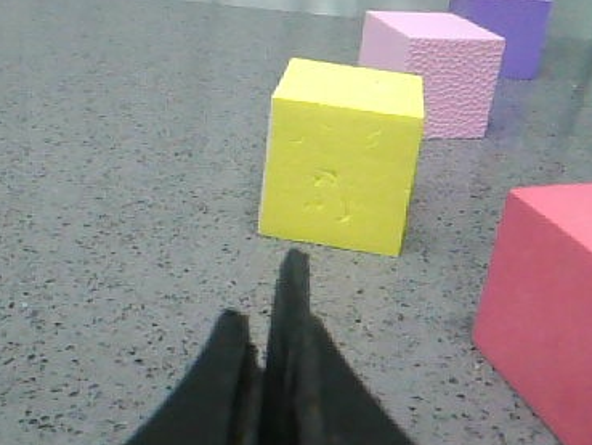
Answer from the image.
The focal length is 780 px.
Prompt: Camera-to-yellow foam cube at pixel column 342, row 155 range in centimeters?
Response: 30.9 centimetres

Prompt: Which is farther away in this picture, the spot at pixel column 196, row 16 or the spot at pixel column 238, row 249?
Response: the spot at pixel column 196, row 16

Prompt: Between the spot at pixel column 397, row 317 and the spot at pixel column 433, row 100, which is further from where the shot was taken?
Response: the spot at pixel column 433, row 100

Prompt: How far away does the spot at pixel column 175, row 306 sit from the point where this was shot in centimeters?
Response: 27.6 centimetres

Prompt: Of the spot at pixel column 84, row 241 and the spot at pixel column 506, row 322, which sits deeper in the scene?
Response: the spot at pixel column 84, row 241

